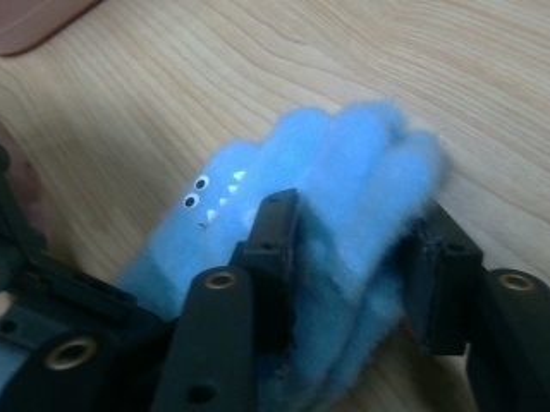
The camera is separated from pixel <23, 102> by 20.4 centimetres.
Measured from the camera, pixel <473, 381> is 6.8 centimetres away.
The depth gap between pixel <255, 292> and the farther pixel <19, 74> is 14.6 centimetres.
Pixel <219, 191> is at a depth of 11.2 centimetres.
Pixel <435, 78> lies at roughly 13.1 centimetres from the camera.
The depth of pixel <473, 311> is 6.6 centimetres.
